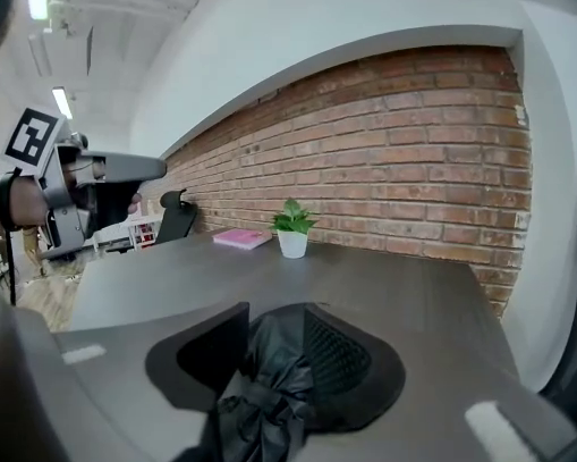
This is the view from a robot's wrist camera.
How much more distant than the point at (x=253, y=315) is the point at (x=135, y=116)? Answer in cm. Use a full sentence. The camera's distance to the point at (x=135, y=116) is greater than its distance to the point at (x=253, y=315) by 171.4cm.
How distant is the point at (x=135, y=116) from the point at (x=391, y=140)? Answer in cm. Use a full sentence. The point at (x=391, y=140) and the point at (x=135, y=116) sit about 396.2cm from each other.
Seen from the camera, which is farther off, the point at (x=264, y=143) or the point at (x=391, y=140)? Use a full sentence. Of the two, the point at (x=264, y=143) and the point at (x=391, y=140), the farther is the point at (x=264, y=143).
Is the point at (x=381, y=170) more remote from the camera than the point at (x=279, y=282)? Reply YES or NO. YES.
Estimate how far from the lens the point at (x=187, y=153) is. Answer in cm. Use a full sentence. From the look of it, the point at (x=187, y=153) is 121.4cm from the camera.
